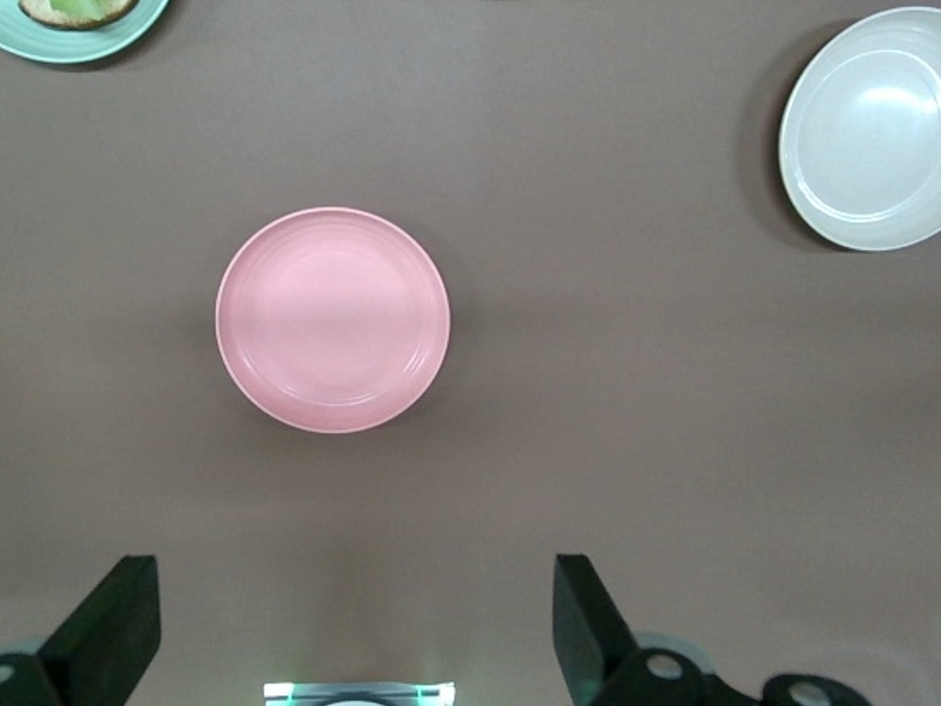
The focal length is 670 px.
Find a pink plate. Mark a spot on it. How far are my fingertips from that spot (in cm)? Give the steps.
Where the fingertips would meet: pixel (358, 569), depth ≈ 16.4 cm
Pink plate: pixel (332, 309), depth ≈ 58.5 cm
Forward = object depth - fingertip depth = 58.5 - 16.4 = 42.1 cm
Right of the fingertips ≈ -4.9 cm
Down from the fingertips ≈ -6.8 cm
Total distance = √(forward² + right² + down²) = √(42.1² + (-4.9)² + (-6.8)²) = 42.9 cm
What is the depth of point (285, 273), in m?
0.575
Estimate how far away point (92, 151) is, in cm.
54.5
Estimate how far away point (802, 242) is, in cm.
58.9
